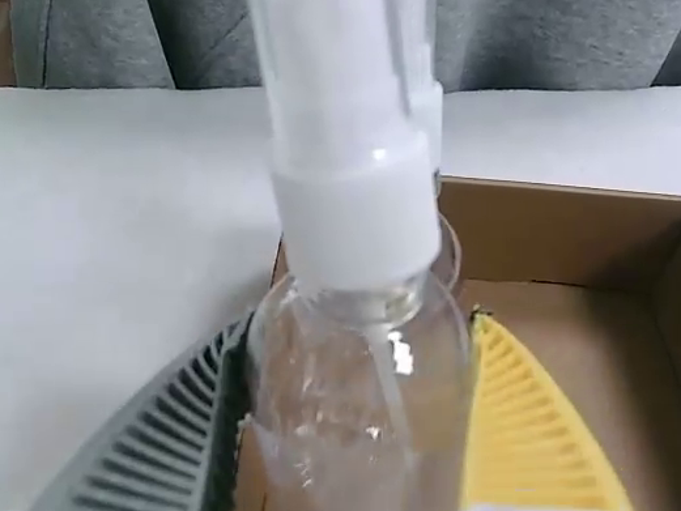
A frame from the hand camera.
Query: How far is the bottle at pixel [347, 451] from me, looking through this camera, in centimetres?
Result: 10.5 centimetres
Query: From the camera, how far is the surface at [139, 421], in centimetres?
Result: 9.4 centimetres
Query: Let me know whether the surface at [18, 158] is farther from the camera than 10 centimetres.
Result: yep
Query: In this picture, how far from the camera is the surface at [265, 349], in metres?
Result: 0.108 metres
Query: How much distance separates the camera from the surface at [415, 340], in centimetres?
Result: 9.7 centimetres
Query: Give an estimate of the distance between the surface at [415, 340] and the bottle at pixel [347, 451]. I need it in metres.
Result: 0.024 metres
